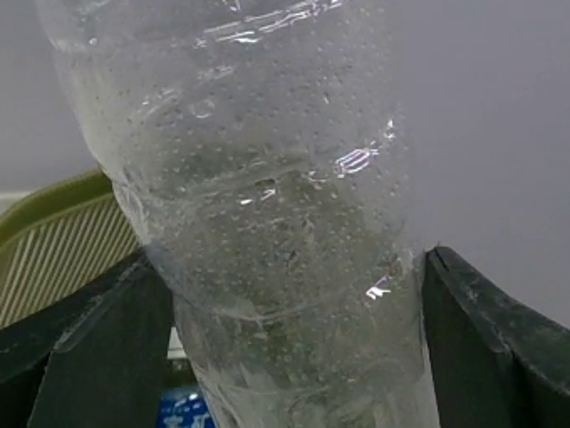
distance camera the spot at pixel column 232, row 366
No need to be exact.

5 in, roughly.

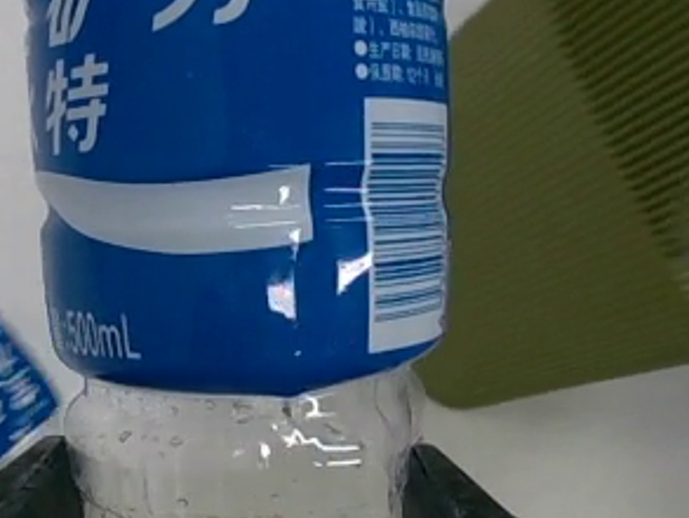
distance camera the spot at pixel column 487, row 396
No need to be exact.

22 in, roughly.

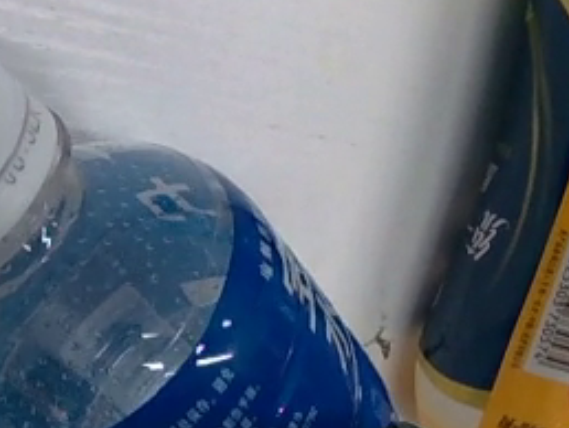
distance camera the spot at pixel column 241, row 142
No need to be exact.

8 in, roughly.

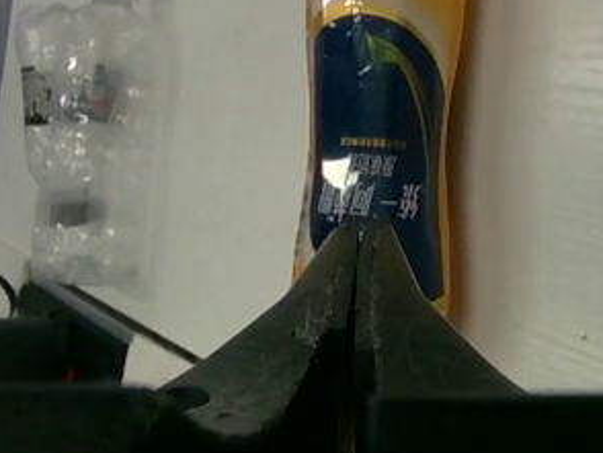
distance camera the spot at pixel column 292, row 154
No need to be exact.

17 in, roughly.

